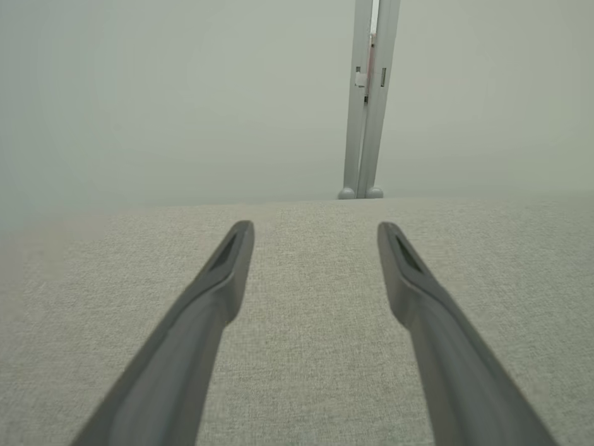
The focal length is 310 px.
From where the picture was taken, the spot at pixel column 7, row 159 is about 634 mm away.
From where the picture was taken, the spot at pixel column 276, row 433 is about 172 mm away.
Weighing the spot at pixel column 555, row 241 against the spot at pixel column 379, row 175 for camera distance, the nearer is the spot at pixel column 555, row 241.
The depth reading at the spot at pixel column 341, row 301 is 248 mm.
